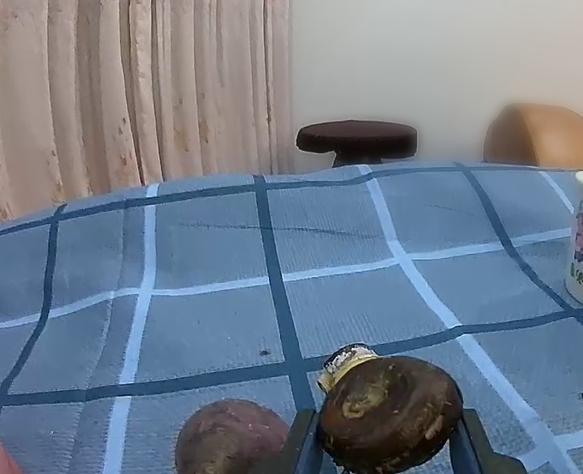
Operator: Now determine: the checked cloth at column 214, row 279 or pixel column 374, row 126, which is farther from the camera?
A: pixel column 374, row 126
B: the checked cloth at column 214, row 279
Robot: A
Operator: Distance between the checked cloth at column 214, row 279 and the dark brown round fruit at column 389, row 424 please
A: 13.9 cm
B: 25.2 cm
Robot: B
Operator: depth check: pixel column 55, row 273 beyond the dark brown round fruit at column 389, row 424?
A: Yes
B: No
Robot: A
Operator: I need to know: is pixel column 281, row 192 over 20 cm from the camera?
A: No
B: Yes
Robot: B
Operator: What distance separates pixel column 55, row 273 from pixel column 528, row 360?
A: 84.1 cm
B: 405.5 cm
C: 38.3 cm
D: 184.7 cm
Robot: C
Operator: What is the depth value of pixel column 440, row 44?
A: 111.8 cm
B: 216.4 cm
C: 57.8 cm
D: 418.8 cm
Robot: B
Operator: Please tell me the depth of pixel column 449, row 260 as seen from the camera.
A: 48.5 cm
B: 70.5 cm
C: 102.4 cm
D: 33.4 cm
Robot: D
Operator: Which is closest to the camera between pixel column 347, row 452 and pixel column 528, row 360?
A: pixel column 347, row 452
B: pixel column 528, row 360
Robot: A
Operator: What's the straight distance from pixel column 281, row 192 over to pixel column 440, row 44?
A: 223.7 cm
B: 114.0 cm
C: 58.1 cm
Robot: A
